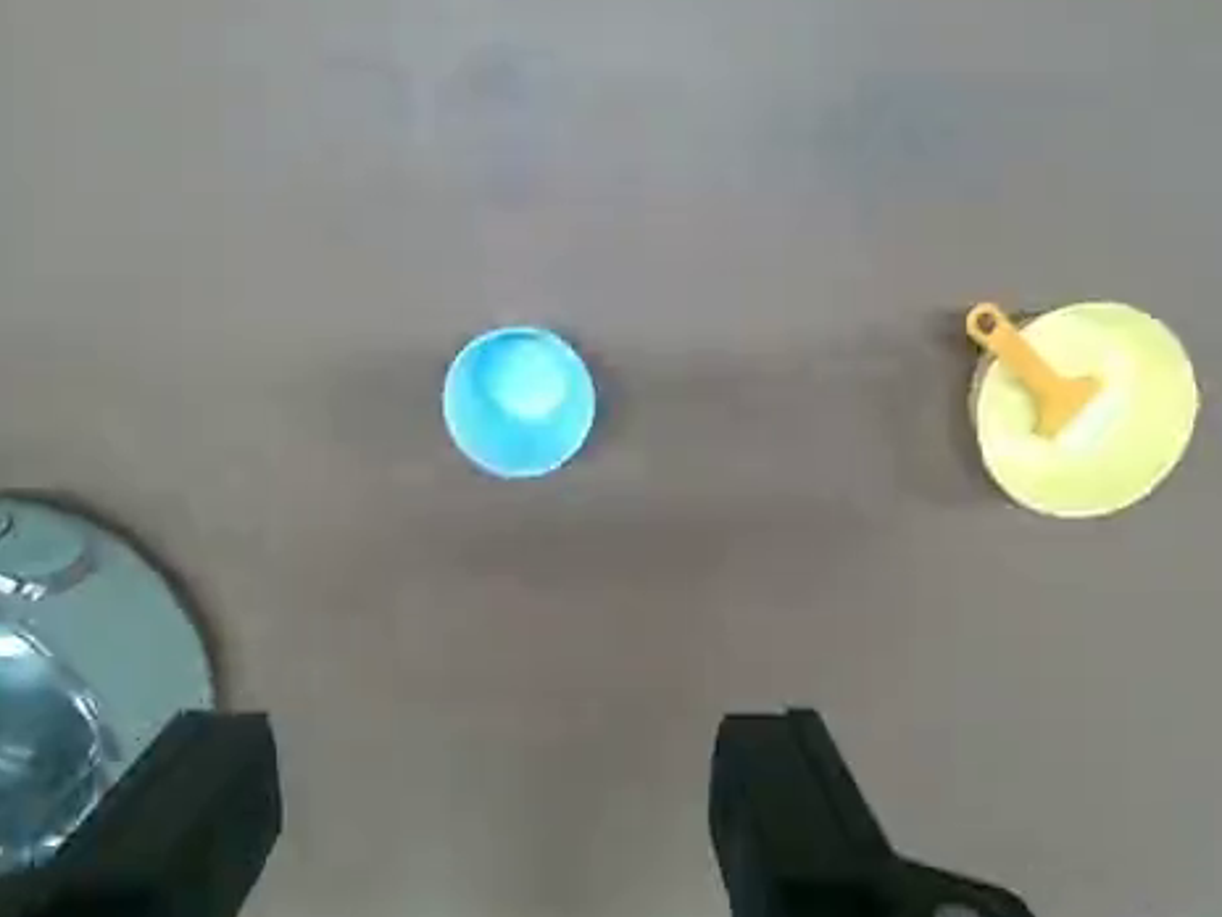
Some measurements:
the blue cup aperture needed ... 0.082 meters
